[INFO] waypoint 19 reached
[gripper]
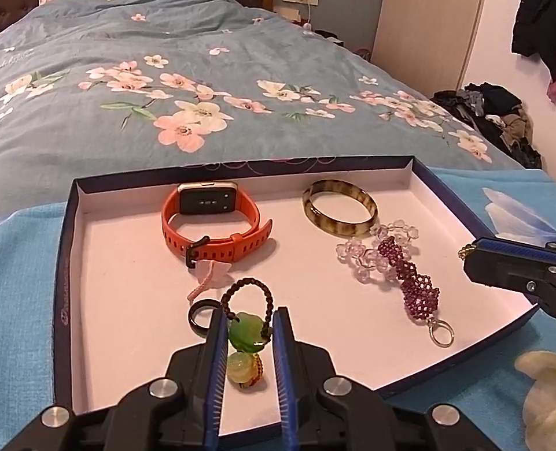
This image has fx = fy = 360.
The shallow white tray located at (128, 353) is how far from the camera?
0.165 metres.
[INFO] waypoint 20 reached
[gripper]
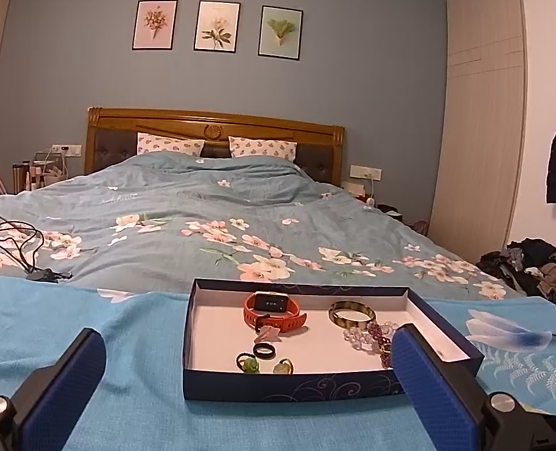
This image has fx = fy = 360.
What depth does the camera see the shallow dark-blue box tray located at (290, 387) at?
0.271 metres.
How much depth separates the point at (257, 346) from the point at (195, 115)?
1.949 metres.
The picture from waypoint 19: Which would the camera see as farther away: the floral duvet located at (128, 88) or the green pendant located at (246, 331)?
The floral duvet.
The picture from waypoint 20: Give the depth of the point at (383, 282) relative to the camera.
0.809 metres.
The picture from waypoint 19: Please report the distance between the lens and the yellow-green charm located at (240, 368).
0.161 metres.
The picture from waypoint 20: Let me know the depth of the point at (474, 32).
2.094 metres.
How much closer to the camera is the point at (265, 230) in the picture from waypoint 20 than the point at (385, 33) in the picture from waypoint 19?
1.144 metres.
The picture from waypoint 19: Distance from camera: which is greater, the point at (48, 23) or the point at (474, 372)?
The point at (48, 23).
